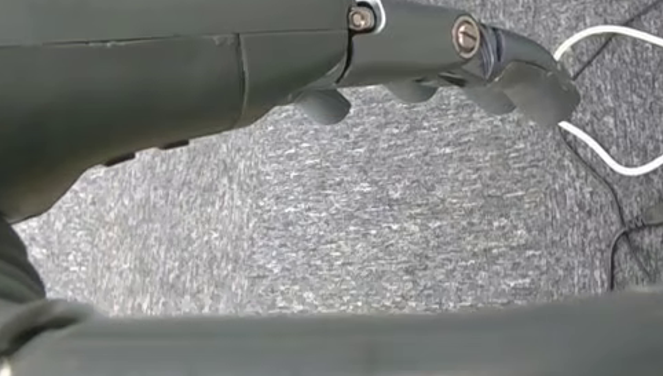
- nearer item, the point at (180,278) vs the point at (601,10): point at (601,10)
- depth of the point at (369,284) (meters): 0.598
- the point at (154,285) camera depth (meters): 0.760
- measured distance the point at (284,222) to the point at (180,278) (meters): 0.170
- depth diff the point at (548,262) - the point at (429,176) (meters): -0.077
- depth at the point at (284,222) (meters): 0.657
